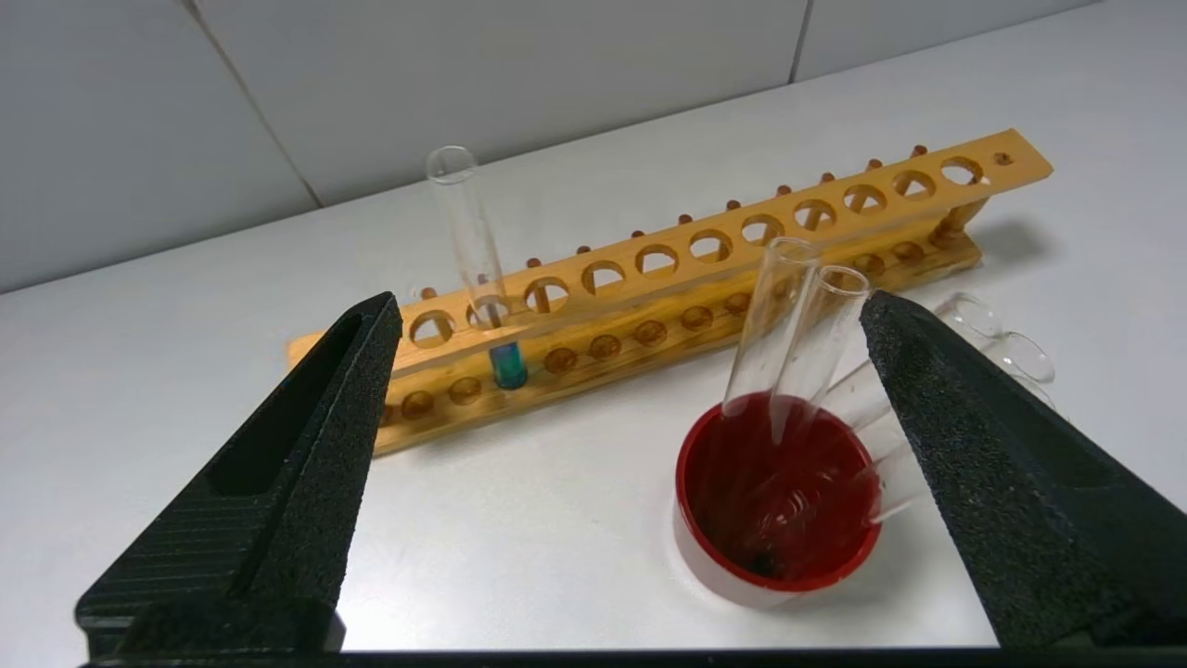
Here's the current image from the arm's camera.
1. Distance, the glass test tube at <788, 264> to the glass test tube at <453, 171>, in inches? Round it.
5 in
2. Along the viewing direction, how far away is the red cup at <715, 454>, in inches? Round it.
10 in
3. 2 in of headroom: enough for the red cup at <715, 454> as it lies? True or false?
False
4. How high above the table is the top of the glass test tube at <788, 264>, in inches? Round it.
7 in
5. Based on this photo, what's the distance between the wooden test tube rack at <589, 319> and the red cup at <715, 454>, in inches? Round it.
5 in
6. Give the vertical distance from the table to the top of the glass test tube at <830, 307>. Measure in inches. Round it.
6 in
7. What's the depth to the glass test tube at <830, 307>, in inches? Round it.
8 in
